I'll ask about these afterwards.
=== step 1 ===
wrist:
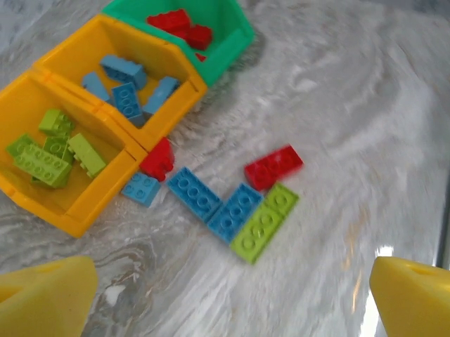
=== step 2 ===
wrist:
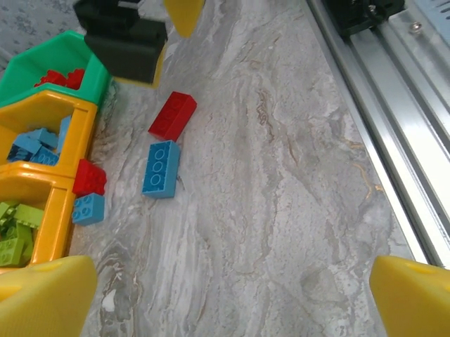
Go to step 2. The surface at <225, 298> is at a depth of 0.248 m.
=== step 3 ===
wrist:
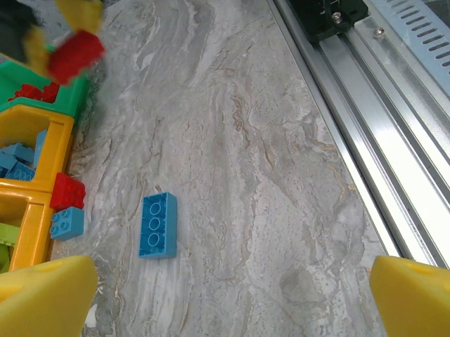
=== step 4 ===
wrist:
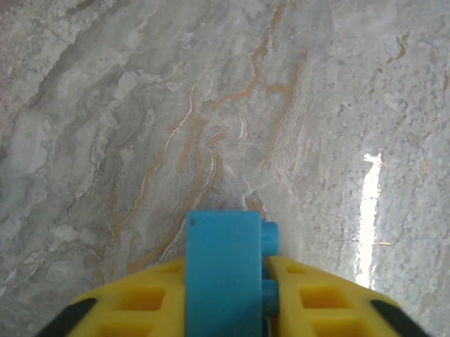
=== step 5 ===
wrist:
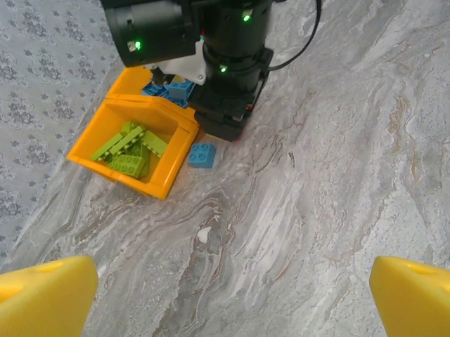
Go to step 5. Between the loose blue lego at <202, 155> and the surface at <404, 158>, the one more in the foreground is the surface at <404, 158>.
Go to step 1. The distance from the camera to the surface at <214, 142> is 0.366 m.
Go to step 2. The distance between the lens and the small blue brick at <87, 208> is 0.333 m.
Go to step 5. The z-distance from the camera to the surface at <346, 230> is 0.286 m.
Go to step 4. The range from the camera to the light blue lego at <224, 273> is 0.068 m.
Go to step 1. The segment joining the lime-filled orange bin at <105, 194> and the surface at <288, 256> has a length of 0.211 m.
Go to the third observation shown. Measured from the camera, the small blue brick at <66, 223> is 0.324 m away.
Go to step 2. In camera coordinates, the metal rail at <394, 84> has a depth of 0.271 m.
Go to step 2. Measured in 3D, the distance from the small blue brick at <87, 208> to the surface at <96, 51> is 0.195 m.
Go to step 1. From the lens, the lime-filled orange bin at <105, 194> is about 0.304 m away.
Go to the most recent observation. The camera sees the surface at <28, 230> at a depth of 0.527 m.
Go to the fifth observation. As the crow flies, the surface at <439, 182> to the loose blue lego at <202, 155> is 0.273 m.
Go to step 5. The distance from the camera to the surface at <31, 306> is 0.066 m.
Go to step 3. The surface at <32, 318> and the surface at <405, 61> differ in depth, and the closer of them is the surface at <32, 318>.
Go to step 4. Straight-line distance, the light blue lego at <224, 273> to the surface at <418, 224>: 0.078 m.
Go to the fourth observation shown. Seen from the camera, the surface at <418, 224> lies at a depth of 0.101 m.
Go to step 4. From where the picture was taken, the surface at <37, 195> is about 0.102 m away.
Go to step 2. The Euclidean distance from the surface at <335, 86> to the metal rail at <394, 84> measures 0.056 m.
